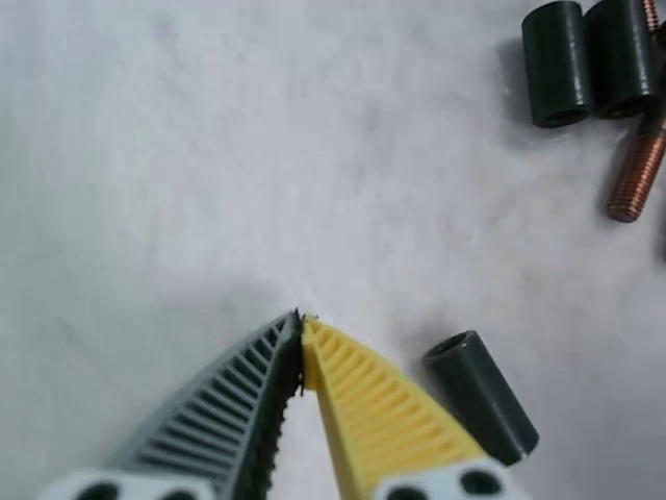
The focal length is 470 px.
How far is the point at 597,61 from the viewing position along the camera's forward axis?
14.8 centimetres

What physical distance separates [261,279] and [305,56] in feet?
0.245

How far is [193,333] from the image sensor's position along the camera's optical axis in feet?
0.463

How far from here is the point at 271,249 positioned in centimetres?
14.6

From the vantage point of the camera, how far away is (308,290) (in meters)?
0.145

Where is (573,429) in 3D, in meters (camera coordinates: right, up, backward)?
(0.072, -0.054, -0.142)

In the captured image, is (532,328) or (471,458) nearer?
(471,458)

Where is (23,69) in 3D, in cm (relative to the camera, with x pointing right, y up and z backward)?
(-10.0, 5.8, -15.1)

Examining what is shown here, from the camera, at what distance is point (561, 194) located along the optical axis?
15.2 centimetres

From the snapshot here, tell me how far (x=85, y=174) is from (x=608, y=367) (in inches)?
6.77

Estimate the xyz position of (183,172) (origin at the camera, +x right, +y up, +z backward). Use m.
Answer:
(-0.048, 0.025, -0.148)

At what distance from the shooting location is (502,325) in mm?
145

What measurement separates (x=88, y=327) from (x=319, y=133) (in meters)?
0.092

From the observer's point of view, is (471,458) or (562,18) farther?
(562,18)

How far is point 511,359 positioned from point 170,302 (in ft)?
0.345

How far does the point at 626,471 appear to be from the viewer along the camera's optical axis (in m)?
0.140

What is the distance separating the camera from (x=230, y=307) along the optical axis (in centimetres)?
14.3

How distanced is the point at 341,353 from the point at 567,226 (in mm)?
88

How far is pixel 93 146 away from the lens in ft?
0.486

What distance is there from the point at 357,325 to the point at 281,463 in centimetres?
4.5

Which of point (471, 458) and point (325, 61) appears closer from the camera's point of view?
point (471, 458)
